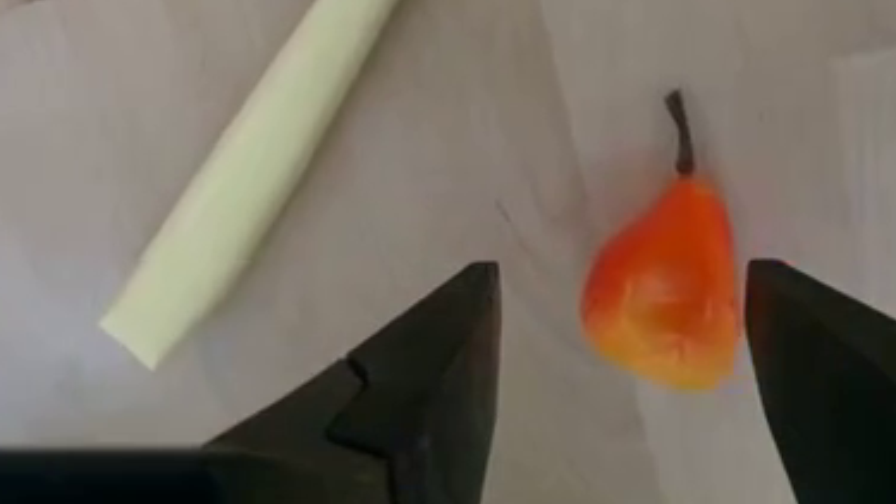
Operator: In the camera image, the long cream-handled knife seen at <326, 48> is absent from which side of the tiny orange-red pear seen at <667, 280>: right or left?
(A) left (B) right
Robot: B
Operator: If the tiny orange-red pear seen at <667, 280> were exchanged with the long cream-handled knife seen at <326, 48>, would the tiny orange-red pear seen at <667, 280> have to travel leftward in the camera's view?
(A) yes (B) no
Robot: A
